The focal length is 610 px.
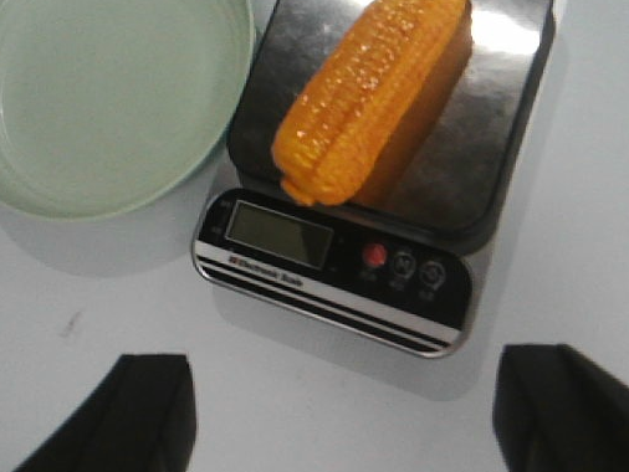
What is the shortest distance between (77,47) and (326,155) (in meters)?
0.217

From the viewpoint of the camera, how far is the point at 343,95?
26.0 cm

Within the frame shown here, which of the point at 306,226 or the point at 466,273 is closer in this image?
the point at 466,273

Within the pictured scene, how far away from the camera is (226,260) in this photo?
31.4 cm

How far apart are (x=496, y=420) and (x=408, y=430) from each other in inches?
7.66

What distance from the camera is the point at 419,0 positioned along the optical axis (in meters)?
0.263

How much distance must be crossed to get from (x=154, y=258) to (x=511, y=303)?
7.68 inches

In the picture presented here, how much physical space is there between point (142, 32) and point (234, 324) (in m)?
0.189

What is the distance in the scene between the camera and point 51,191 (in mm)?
364

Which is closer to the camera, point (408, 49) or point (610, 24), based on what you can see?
point (408, 49)

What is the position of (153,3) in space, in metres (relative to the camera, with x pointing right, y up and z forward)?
(-0.099, 0.144, 0.382)

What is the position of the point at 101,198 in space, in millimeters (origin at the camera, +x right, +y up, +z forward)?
(-122, 22, 355)

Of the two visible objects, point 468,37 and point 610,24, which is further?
point 610,24

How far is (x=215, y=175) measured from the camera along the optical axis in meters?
0.326

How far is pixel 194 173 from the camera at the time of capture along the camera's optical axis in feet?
1.162

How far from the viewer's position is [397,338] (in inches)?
11.20

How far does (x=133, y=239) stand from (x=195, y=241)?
0.183ft

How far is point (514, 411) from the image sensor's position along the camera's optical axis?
104 millimetres

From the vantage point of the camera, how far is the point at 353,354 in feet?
1.024

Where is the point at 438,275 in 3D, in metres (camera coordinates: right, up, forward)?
(0.058, -0.018, 0.285)

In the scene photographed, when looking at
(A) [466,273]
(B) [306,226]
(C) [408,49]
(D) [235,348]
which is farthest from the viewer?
(D) [235,348]

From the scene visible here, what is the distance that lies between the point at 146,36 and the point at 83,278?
151mm

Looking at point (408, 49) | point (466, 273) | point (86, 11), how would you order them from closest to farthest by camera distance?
1. point (408, 49)
2. point (466, 273)
3. point (86, 11)
